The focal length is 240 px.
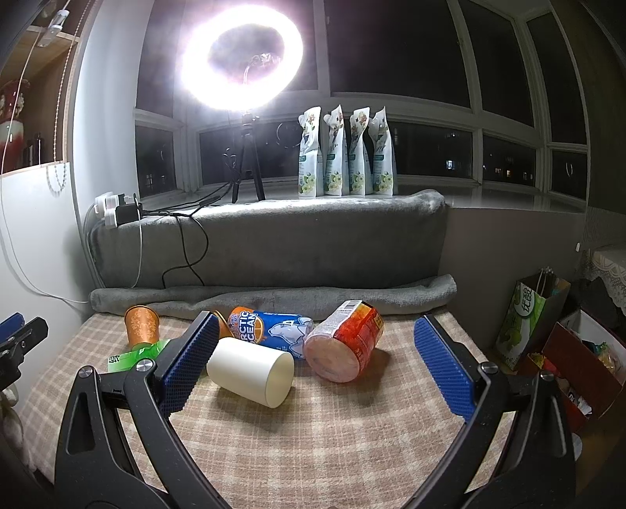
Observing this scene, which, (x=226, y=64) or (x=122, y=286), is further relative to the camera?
(x=122, y=286)

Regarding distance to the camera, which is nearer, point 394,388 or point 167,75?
point 394,388

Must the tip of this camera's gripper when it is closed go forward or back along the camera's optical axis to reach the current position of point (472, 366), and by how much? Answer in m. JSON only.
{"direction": "back", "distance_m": 0.063}

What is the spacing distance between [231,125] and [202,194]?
0.369 m

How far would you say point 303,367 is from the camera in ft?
1.035

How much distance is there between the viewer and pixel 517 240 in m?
0.439

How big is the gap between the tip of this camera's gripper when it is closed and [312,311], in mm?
291

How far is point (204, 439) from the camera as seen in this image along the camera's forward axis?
0.190 m

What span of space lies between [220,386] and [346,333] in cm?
19.2

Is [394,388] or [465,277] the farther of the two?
[465,277]

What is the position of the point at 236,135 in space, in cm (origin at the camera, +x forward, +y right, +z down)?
(107.2, -39.5, -56.2)

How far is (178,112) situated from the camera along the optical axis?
0.933m

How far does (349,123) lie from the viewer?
58.7 cm

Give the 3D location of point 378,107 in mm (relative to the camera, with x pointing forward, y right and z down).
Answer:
(1013, 312, -689)

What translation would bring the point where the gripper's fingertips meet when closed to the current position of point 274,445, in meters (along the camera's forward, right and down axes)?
(0.064, -0.046, 0.179)

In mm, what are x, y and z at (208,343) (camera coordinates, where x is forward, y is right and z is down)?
(98, -49, 44)

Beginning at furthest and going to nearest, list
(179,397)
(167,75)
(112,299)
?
(167,75), (112,299), (179,397)

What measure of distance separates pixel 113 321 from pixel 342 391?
502 mm

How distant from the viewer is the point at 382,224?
0.421 meters

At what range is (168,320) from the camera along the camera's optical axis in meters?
0.410

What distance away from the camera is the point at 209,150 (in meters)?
1.099

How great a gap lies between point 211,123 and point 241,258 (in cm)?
94.1

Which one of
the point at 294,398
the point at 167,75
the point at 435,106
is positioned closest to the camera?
the point at 294,398

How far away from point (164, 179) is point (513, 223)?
136.1 centimetres

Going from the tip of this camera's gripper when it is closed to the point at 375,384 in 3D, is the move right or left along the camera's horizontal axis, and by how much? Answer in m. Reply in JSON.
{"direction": "right", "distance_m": 0.078}

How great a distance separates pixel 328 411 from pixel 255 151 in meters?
0.484

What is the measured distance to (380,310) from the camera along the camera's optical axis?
1.329 feet
